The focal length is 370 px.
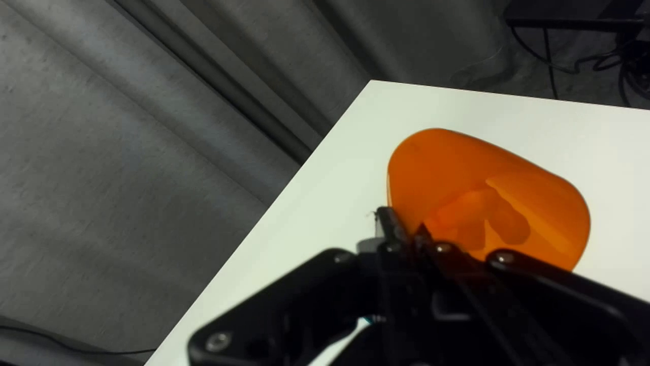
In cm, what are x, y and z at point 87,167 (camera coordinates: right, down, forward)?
(-62.4, -4.6, 97.5)

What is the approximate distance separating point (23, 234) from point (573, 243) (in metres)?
1.194

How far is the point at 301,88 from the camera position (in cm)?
115.0

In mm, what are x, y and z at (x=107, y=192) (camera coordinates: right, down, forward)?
(-596, 21, 1017)

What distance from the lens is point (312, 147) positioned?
4.086 ft

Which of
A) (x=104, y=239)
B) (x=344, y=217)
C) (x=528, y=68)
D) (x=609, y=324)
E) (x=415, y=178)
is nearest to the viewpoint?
(x=609, y=324)

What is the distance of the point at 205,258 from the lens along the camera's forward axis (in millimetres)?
1218

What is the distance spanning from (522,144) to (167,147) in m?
0.910

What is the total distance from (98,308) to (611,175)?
126.1cm

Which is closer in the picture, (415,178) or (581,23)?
(415,178)

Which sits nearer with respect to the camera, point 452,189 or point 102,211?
point 452,189

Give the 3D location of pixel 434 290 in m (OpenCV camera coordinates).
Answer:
(0.035, 0.034, 0.120)

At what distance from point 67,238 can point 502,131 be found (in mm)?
1092

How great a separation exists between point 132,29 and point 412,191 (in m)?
0.939

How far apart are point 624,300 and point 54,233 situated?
1203 mm

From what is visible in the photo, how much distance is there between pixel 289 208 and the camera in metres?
0.640

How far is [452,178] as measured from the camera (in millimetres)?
164

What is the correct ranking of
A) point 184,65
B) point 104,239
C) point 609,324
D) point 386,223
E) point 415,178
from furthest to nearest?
point 104,239 → point 184,65 → point 415,178 → point 386,223 → point 609,324

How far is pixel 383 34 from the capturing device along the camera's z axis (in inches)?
50.37

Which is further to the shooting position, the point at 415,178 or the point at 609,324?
the point at 415,178

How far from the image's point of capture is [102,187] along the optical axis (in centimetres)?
100.7

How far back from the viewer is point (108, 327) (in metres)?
1.132

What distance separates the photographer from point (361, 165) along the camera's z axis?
22.81 inches
